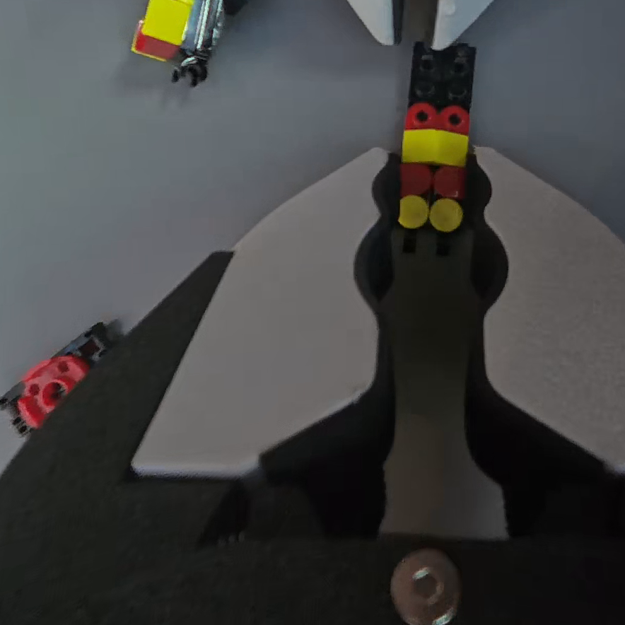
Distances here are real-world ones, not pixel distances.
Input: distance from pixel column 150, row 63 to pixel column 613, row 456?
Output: 142 mm
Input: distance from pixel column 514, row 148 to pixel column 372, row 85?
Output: 41 mm
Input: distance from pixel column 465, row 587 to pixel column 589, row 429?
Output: 24 mm
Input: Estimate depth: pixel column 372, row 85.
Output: 141 mm
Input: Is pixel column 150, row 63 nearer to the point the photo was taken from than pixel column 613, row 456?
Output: nope
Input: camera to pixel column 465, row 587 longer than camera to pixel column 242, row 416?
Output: nope
